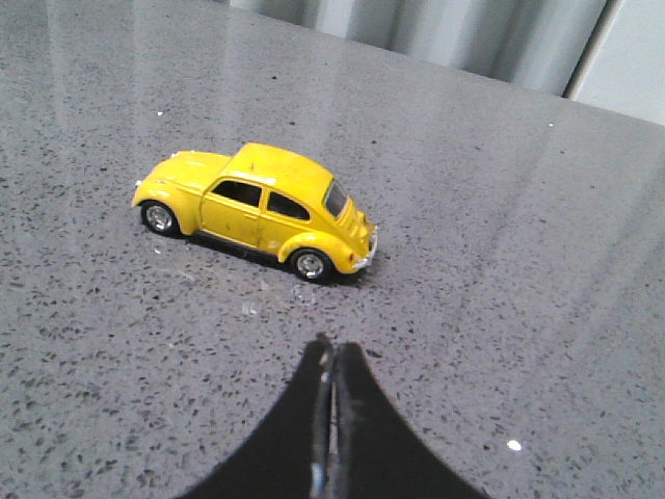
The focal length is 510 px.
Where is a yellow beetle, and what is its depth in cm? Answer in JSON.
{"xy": [268, 200], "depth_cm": 20.7}
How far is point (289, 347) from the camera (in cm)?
18.7
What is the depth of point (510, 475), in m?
0.163
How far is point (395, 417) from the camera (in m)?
0.081
